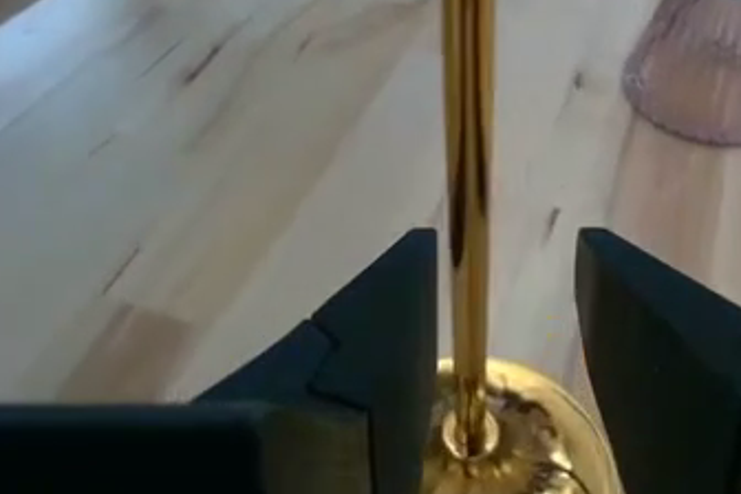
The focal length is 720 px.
The horizontal offset in the image from the tool tip to the gold holder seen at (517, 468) is 0.5 cm to the right.
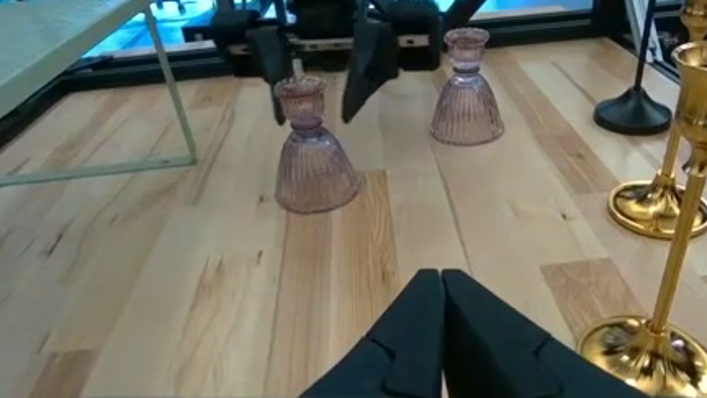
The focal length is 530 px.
The horizontal offset in the image from the tool tip to the black candle stick holder seen at (629, 115) is 20.6 cm to the right.
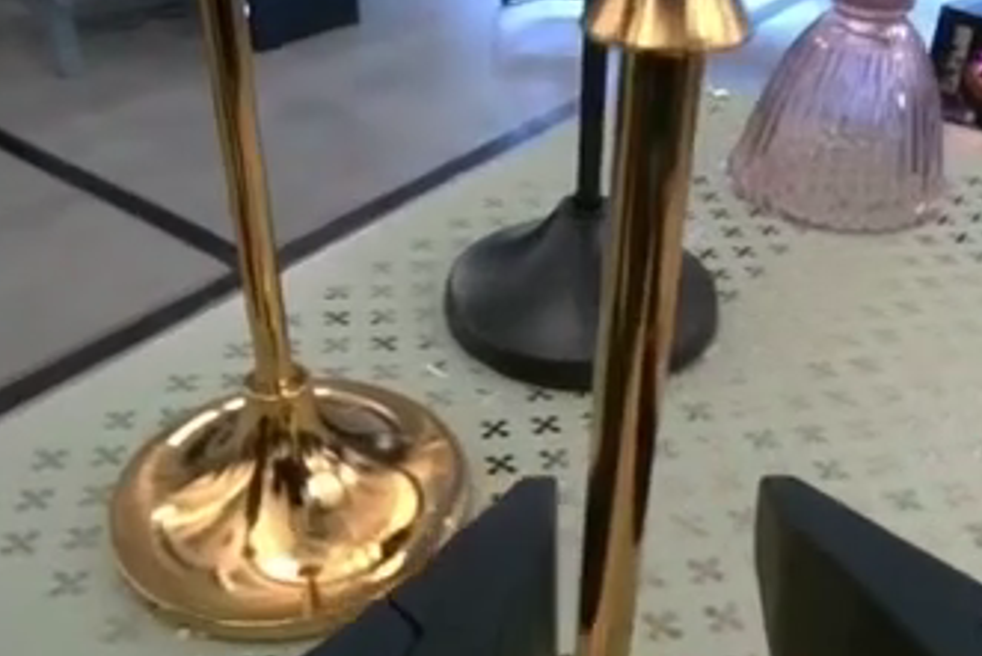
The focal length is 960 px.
The horizontal offset in the image from the tool tip to the gold holder seen at (289, 500) is 6.2 cm to the left.
